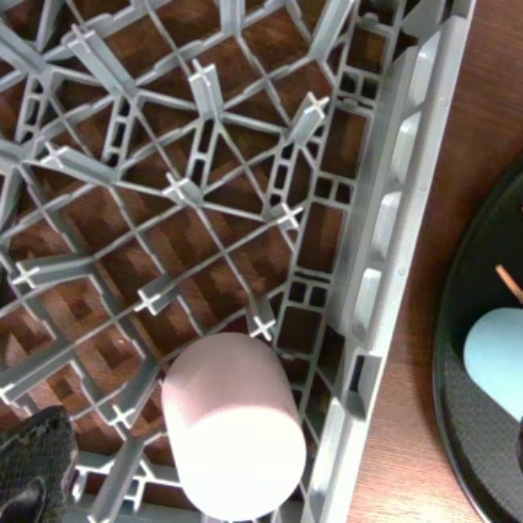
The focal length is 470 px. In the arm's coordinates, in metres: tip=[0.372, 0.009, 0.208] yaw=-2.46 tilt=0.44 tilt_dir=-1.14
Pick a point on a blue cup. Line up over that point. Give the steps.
Blue cup: pixel (517, 368)
Spot straight below the gripper: (268, 327)
Offset right in the picture ≈ 0.138 m
Offset up in the picture ≈ -0.028 m
Picture right, in the arm's axes = (cos(yaw), sin(yaw)) = (cos(-2.46), sin(-2.46)) = (-0.777, -0.630)
Picture up, in the arm's axes = (-sin(yaw), cos(yaw)) = (0.630, -0.777)
Move = offset right * picture right + offset up * picture up = 0.138 * (-0.777, -0.630) + (-0.028) * (0.630, -0.777) = (-0.125, -0.065) m
New position = tip + move = (0.372, 0.009) + (-0.125, -0.065) = (0.247, -0.056) m
Distance to move = sqrt((-0.125)^2 + (-0.065)^2) = 0.141 m
Lined up already (within 0.02 m)? 0.141 >= 0.02, so no
